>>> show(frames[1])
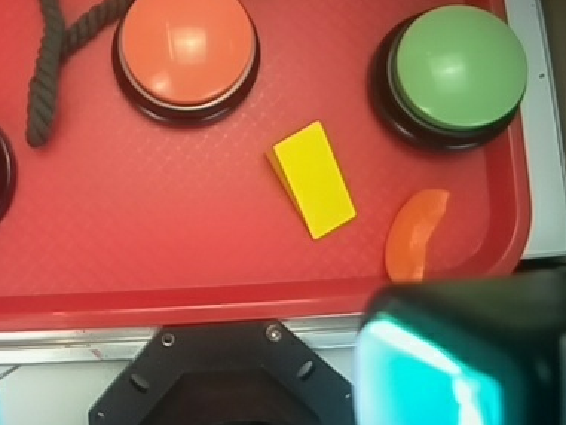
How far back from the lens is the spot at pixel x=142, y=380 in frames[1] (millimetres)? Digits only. 251
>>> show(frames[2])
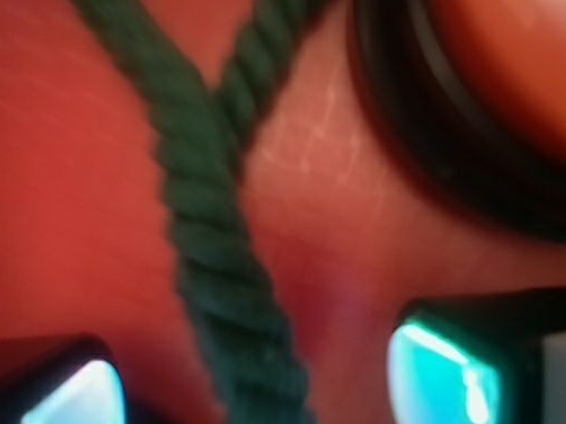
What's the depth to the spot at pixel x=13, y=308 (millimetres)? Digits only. 80
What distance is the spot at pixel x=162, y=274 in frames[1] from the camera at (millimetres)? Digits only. 277
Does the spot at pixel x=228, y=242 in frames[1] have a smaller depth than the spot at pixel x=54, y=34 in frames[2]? No.
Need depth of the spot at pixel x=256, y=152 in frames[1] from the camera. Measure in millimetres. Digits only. 292
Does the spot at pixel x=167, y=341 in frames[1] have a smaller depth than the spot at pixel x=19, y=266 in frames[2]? No.
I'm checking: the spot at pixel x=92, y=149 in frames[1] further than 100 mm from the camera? Yes.
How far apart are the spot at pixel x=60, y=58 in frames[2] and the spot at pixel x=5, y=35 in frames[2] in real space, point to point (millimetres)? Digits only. 15
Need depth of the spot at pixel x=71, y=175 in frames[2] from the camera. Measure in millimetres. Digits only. 84
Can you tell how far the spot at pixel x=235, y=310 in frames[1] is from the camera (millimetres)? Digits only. 271
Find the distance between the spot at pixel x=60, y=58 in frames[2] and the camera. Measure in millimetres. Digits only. 84
